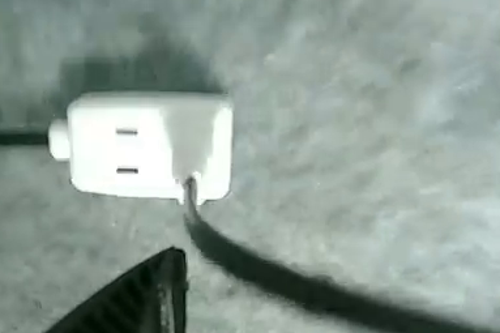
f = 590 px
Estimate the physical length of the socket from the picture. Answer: 0.056 m
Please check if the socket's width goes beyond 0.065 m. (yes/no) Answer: No
